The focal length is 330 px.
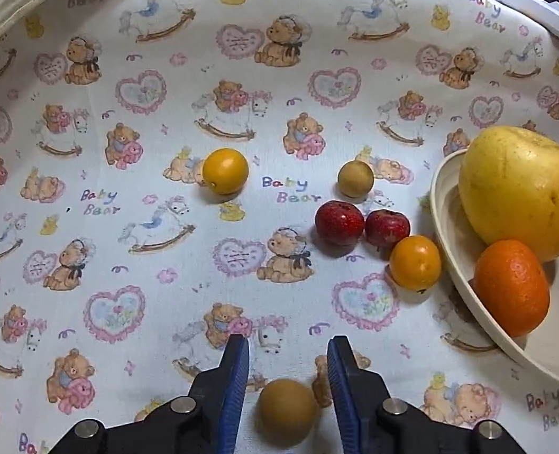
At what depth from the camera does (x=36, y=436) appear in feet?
0.325

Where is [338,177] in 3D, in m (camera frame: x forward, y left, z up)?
(0.205, -0.038, 0.032)

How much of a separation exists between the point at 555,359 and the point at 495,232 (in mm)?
89

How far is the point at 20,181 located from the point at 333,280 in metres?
0.257

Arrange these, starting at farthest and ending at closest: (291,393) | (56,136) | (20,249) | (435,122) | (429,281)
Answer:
(435,122)
(56,136)
(20,249)
(429,281)
(291,393)

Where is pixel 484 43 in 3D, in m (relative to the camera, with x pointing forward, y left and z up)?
(0.174, -0.146, 0.139)

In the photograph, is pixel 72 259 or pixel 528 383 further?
pixel 72 259

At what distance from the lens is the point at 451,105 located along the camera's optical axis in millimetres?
219

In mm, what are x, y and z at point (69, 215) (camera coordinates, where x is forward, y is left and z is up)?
(193, 147, 11)

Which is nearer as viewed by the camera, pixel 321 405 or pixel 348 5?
pixel 321 405

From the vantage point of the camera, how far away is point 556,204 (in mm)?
125

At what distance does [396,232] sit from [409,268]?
0.024m

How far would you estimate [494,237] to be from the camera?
6.07 inches

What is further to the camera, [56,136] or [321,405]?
[56,136]

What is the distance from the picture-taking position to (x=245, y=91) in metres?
0.207

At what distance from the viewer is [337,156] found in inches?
9.16

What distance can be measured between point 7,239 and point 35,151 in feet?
0.240

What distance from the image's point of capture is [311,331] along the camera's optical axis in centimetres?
14.8

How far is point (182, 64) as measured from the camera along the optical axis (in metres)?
0.186

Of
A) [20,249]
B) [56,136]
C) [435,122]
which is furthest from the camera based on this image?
[435,122]

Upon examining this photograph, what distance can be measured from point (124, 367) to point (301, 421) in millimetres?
86

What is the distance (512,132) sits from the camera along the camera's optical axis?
0.146 m

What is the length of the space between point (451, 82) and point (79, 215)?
11.20 inches
